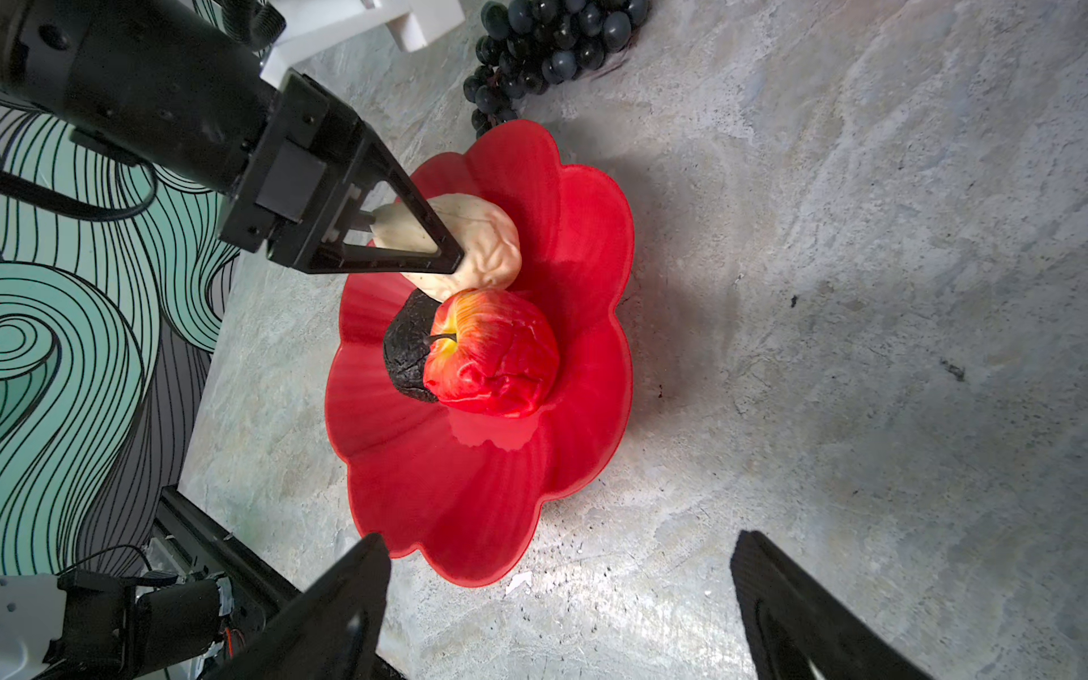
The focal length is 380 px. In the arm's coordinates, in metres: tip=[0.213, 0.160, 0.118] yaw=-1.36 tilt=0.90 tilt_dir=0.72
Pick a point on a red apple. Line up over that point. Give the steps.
Red apple: at (501, 354)
Spot straight below the gripper: (677, 507)
Error right in the image ≈ -0.068 m
Error up in the image ≈ 0.068 m
Image right, in the arm's axes = (cos(yaw), sin(yaw)) = (cos(-1.36), sin(-1.36)) = (0.209, -0.978)
Image up, in the arm's axes = (-sin(yaw), cos(yaw)) = (0.978, 0.209)
Move = error right * image right + error up * image up = -0.068 * (0.209, -0.978) + 0.068 * (0.978, 0.209) = (0.052, 0.081) m
Goal = tip + move = (0.213, 0.160) + (0.052, 0.081) = (0.265, 0.241) m
Length of the move = sqrt(0.052^2 + 0.081^2) = 0.096 m
Lined up before the move (within 0.02 m)? 0.096 >= 0.02, so no
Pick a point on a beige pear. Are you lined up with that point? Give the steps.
Beige pear: at (489, 248)
Spot straight below the gripper: (677, 507)
Error right in the image ≈ -0.081 m
Error up in the image ≈ 0.128 m
Image right, in the arm's axes = (cos(yaw), sin(yaw)) = (cos(-1.36), sin(-1.36)) = (0.209, -0.978)
Image up, in the arm's axes = (-sin(yaw), cos(yaw)) = (0.978, 0.209)
Move = error right * image right + error up * image up = -0.081 * (0.209, -0.978) + 0.128 * (0.978, 0.209) = (0.108, 0.106) m
Goal = tip + move = (0.213, 0.160) + (0.108, 0.106) = (0.321, 0.266) m
Length of the move = sqrt(0.108^2 + 0.106^2) = 0.151 m
Lined up (within 0.02 m)? 0.151 >= 0.02, so no
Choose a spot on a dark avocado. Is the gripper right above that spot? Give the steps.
Dark avocado: at (406, 347)
Spot straight below the gripper: (677, 507)
Error right in the image ≈ -0.156 m
Error up in the image ≈ 0.084 m
Image right, in the arm's axes = (cos(yaw), sin(yaw)) = (cos(-1.36), sin(-1.36)) = (0.209, -0.978)
Image up, in the arm's axes = (-sin(yaw), cos(yaw)) = (0.978, 0.209)
Move = error right * image right + error up * image up = -0.156 * (0.209, -0.978) + 0.084 * (0.978, 0.209) = (0.050, 0.170) m
Goal = tip + move = (0.213, 0.160) + (0.050, 0.170) = (0.263, 0.330) m
Length of the move = sqrt(0.050^2 + 0.170^2) = 0.177 m
Lined up (within 0.02 m)? 0.177 >= 0.02, so no
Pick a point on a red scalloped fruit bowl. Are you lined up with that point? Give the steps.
Red scalloped fruit bowl: at (482, 488)
Spot straight below the gripper: (677, 507)
Error right in the image ≈ -0.111 m
Error up in the image ≈ 0.004 m
Image right, in the arm's axes = (cos(yaw), sin(yaw)) = (cos(-1.36), sin(-1.36)) = (0.209, -0.978)
Image up, in the arm's axes = (-sin(yaw), cos(yaw)) = (0.978, 0.209)
Move = error right * image right + error up * image up = -0.111 * (0.209, -0.978) + 0.004 * (0.978, 0.209) = (-0.019, 0.109) m
Goal = tip + move = (0.213, 0.160) + (-0.019, 0.109) = (0.194, 0.269) m
Length of the move = sqrt((-0.019)^2 + 0.109^2) = 0.111 m
Lined up (within 0.02 m)? 0.111 >= 0.02, so no
